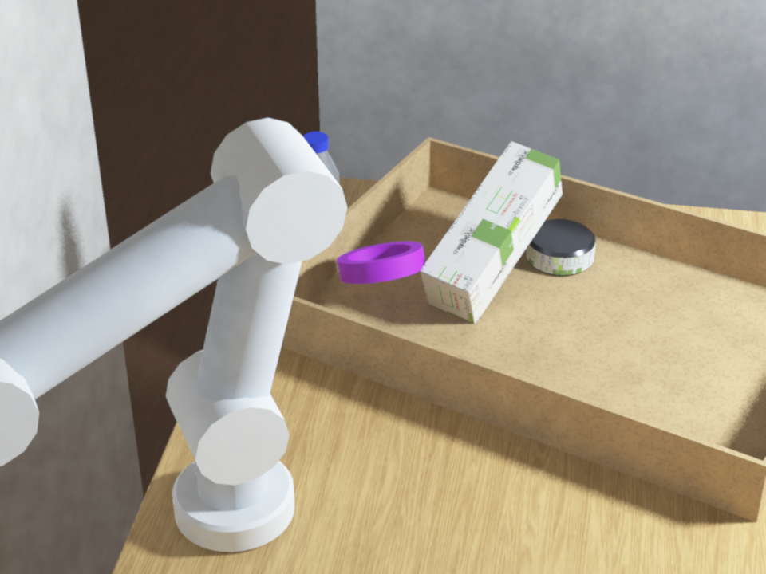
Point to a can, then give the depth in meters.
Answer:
[562, 248], 1.822 meters

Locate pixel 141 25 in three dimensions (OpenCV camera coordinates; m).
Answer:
(-0.671, -0.728, 4.116)

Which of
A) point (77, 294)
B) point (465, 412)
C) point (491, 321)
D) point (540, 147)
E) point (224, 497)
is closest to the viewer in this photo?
point (77, 294)

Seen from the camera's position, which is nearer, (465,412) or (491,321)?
(465,412)

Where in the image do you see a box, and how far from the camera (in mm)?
(492, 232), 1739 mm

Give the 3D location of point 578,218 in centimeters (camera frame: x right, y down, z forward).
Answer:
(25.1, -8.9, 190.6)

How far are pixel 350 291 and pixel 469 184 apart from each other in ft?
0.87

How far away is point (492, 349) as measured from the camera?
1714 mm

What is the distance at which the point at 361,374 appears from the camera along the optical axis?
1678 millimetres

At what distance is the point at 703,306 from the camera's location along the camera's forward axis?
1781mm

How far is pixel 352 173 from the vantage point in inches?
93.55

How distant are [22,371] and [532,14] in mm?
1184

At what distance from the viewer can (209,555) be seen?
4.769 feet

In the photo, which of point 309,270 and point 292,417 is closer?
point 292,417

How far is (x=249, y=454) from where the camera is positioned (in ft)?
4.59

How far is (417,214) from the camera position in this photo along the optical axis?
6.397 feet

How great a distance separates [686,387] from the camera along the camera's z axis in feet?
5.43

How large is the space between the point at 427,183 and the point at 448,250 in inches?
11.10

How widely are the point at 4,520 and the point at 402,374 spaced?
0.59m
